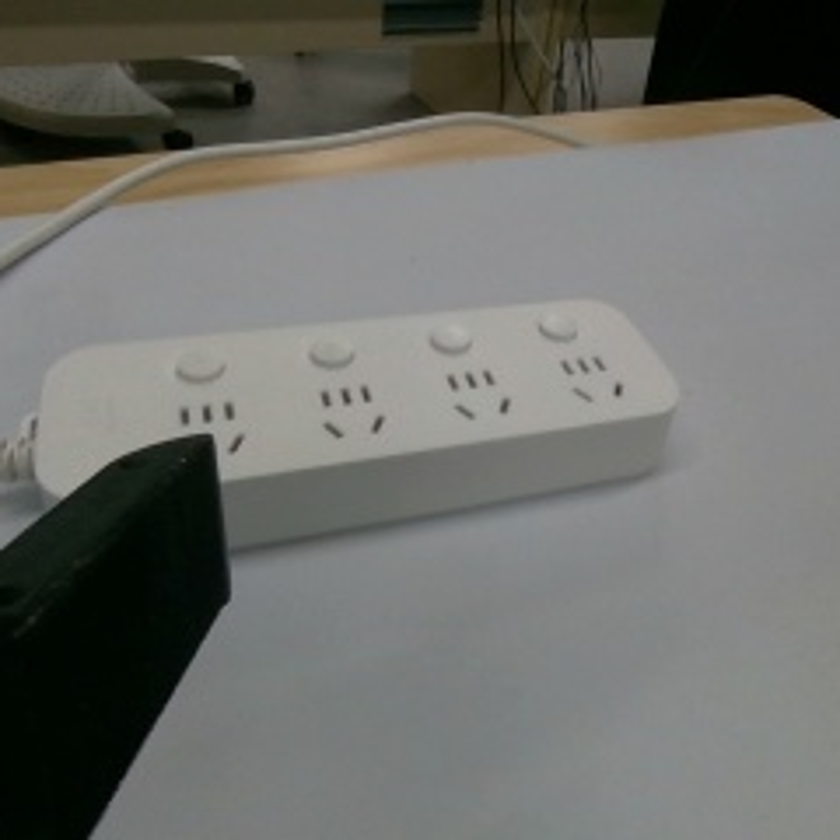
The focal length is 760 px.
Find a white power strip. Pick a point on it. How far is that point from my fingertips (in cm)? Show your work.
Where the fingertips would meet: pixel (541, 470), depth ≈ 11.4 cm
White power strip: pixel (397, 418), depth ≈ 23.6 cm
Ahead = object depth - fingertip depth = 23.6 - 11.4 = 12.2 cm
Right of the fingertips ≈ -3.4 cm
Down from the fingertips ≈ -0.8 cm
Distance = √(ahead² + right² + down²) = √(12.2² + (-3.4)² + (-0.8)²) = 12.7 cm
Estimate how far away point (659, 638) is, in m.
0.23
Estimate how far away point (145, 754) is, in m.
0.18
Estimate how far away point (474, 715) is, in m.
0.20
